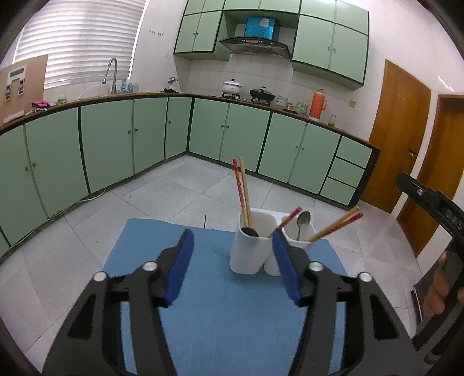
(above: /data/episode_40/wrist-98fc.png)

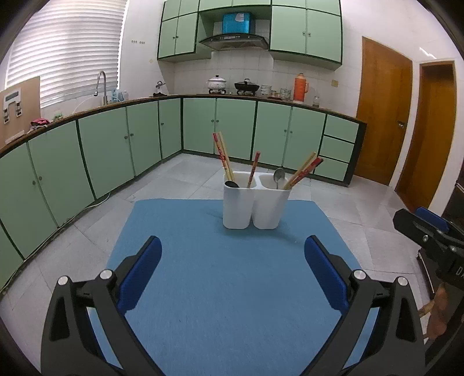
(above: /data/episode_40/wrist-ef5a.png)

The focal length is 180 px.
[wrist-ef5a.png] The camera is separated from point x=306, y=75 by 1.8 m.
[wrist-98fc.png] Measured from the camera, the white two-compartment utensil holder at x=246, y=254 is 0.3 m away.
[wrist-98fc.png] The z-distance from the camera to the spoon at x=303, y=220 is 0.3 m.
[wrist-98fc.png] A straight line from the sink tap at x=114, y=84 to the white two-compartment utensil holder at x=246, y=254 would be 1.8 m long.
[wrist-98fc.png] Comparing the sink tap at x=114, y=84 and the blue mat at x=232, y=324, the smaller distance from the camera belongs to the blue mat.
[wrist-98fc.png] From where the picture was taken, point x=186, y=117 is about 1.9 m away.
